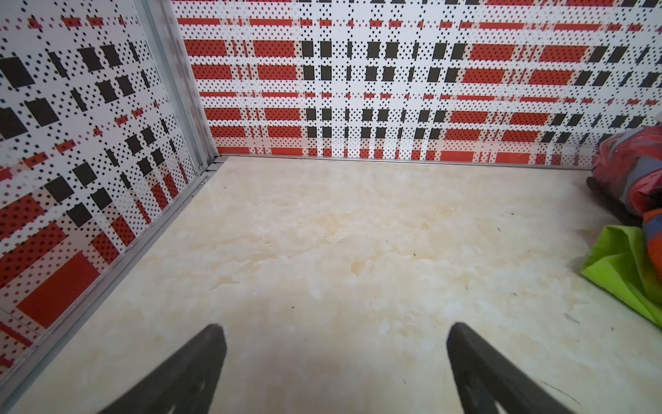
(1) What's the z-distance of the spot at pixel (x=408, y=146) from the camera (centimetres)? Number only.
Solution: 49.1
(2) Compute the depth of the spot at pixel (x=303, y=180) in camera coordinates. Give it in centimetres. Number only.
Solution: 39.2
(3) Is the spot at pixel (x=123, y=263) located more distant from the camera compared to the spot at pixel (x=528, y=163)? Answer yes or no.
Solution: no
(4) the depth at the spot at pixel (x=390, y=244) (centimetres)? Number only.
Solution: 28.5
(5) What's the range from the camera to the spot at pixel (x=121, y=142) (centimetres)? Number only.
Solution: 32.3
